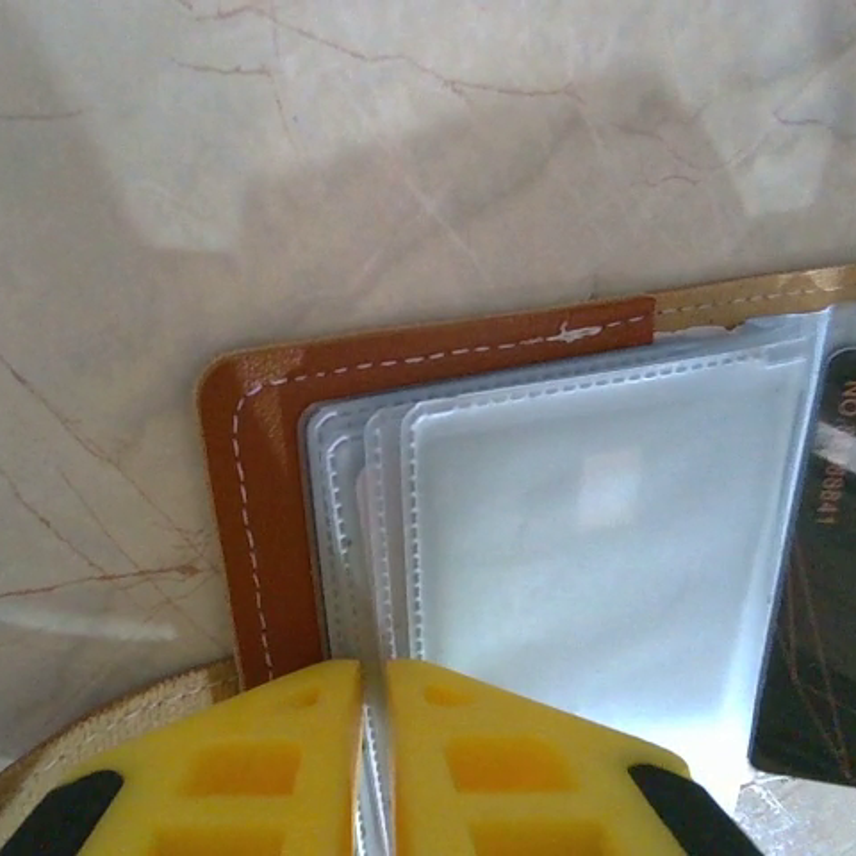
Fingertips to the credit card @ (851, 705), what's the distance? About 72 mm.
